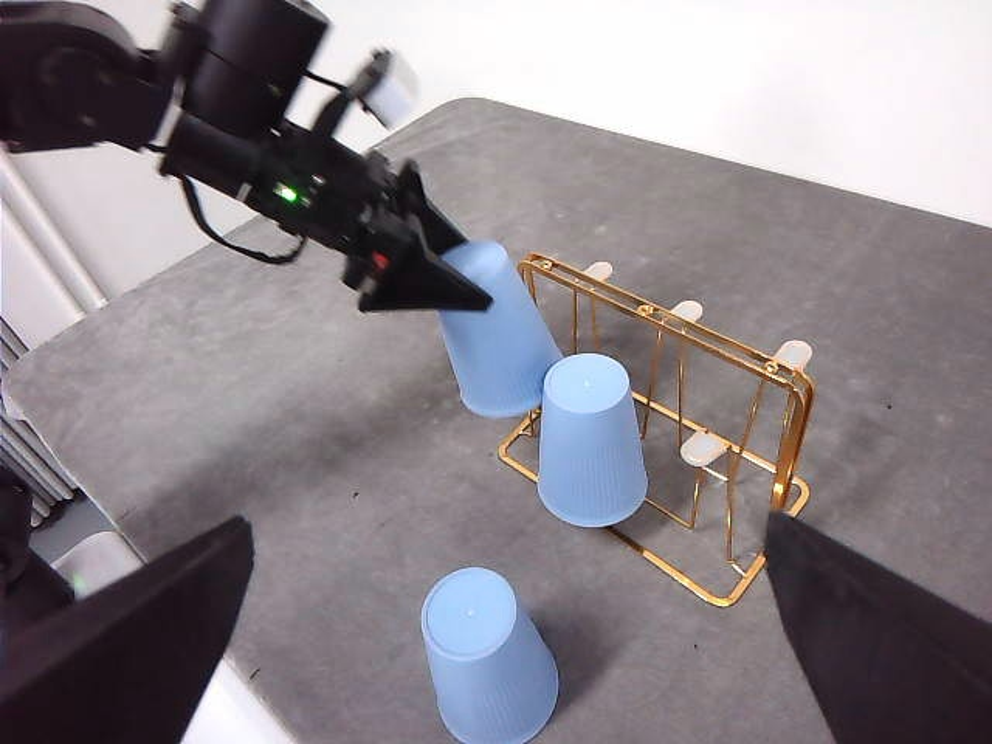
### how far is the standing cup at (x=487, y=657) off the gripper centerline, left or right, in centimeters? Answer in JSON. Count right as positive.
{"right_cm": -1}

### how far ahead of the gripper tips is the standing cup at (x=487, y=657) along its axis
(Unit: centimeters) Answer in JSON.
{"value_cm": 17}

